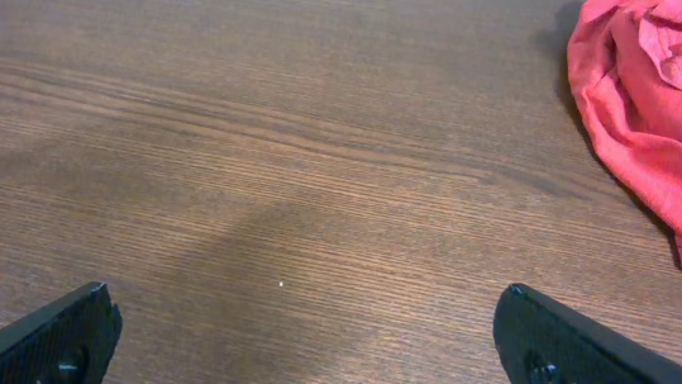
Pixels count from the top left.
[INFO] Image-frame vertical shift to point the gripper at the red garment at pixel x=642, y=41: up
[INFO] sideways offset of the red garment at pixel x=642, y=41 from fingertips: right 222 mm
[INFO] remaining end effector advance to the red garment at pixel x=642, y=41: 206 mm
